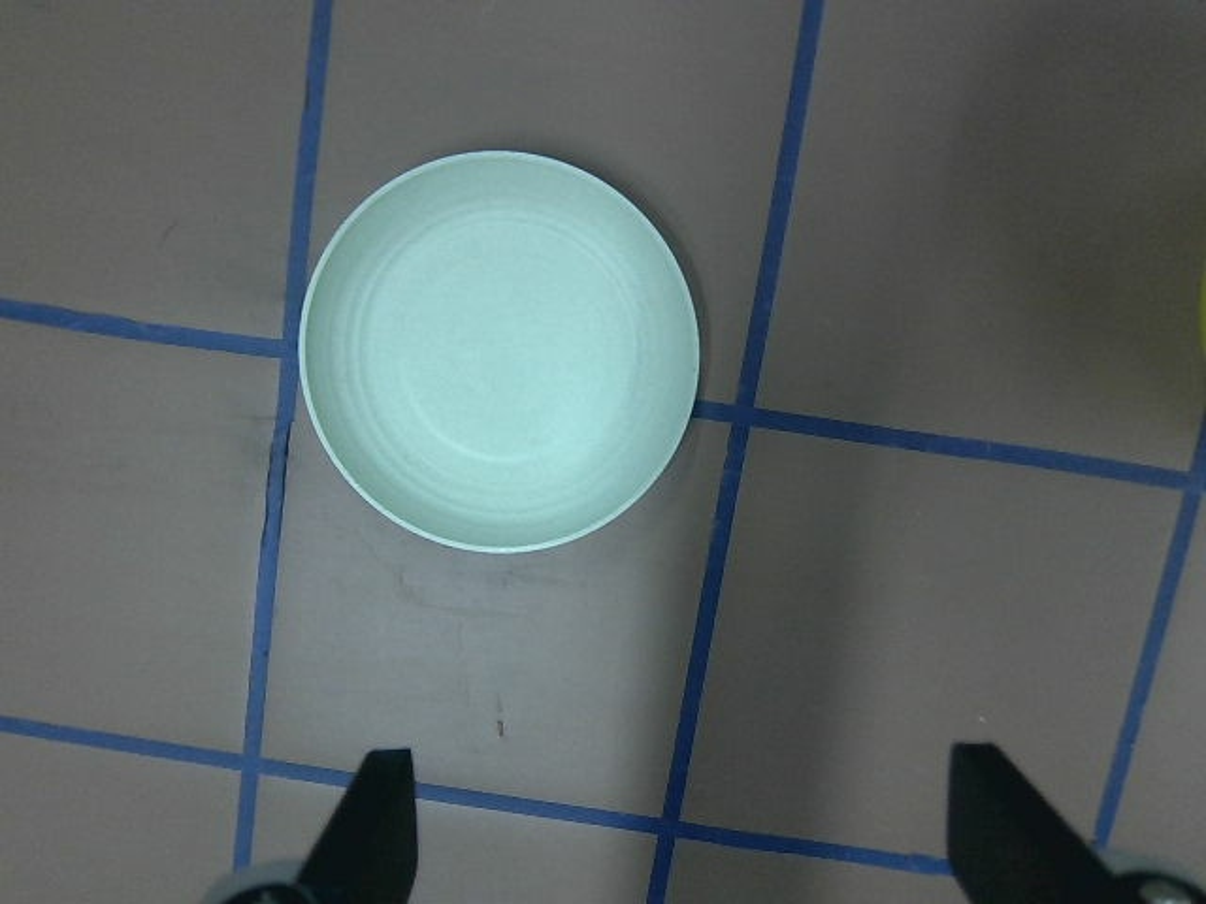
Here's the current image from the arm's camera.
Checking: how far is the pale green plate from my camera right now in cm?
45.7
Please check if the pale green plate's width goes beyond 37 cm.
No.
